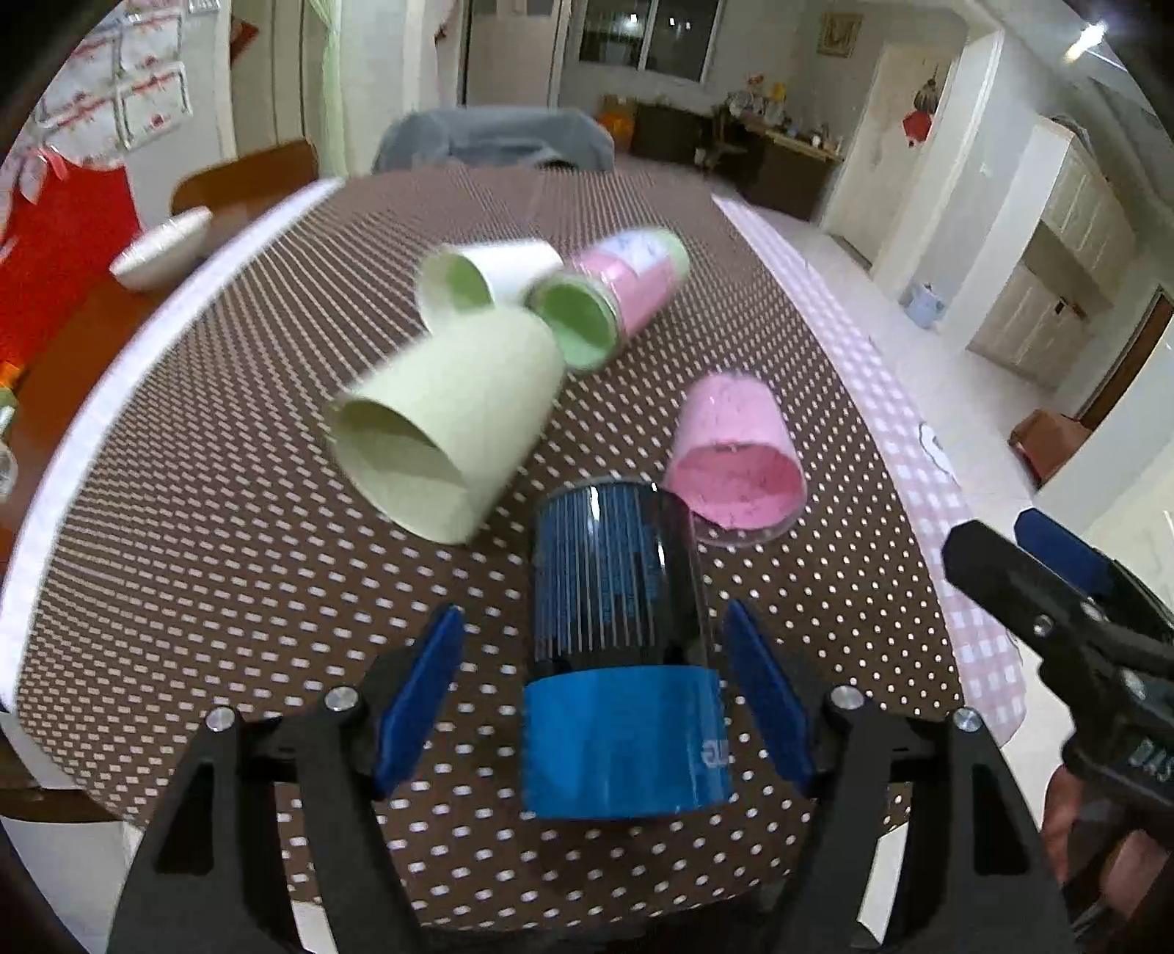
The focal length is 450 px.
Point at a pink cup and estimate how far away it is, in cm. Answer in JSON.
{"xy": [735, 468], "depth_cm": 19.0}
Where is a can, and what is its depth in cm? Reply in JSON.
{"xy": [621, 720], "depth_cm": 10.0}
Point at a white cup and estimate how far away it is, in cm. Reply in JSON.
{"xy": [434, 435], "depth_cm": 15.0}
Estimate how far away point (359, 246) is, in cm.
36.5
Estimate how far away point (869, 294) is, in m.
2.392
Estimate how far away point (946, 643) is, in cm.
19.3
